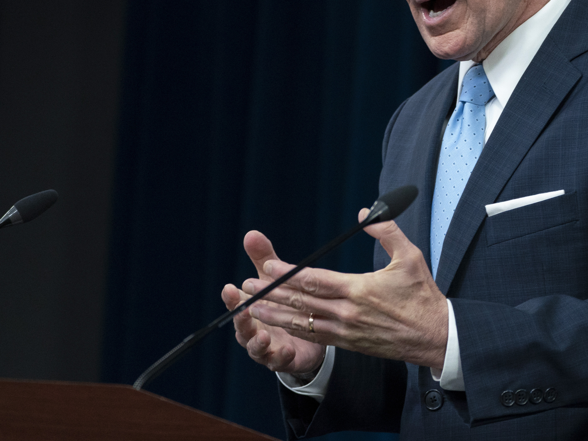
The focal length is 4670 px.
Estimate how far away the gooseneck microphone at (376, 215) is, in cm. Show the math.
Edges: (135, 381), (418, 191)
Physical size across the view ≈ 31.4 cm
Size in pixels = sqrt((418 - 135)^2 + (381 - 191)^2) = 341 px
Distance from the camera = focal length * physical size / size in pixels = 4670 * 31.4 / 341 = 430.0 cm
